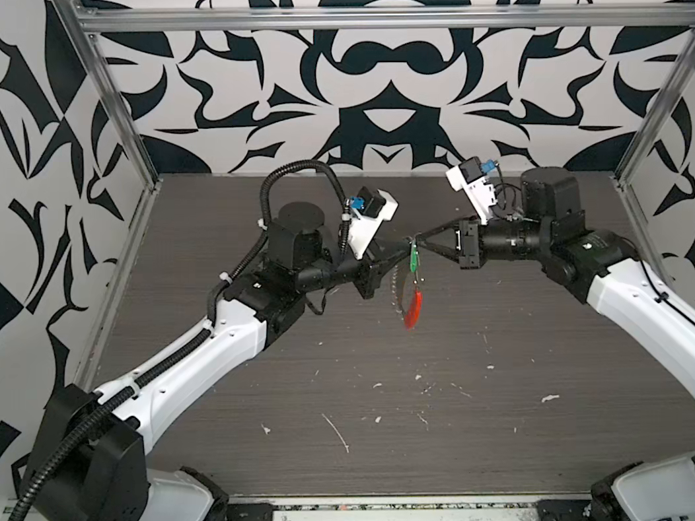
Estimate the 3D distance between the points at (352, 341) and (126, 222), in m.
0.643
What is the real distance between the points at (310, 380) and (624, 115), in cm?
91.2
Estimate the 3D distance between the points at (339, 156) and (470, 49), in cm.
40.1
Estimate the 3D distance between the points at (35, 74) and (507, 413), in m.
1.008
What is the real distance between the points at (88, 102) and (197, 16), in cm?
31.5
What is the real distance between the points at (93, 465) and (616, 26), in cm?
111.1
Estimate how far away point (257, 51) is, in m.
1.034
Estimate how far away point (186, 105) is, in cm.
113.5
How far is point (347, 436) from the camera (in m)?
0.849
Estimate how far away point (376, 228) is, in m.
0.663
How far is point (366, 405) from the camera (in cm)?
87.6
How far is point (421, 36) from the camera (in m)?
1.016
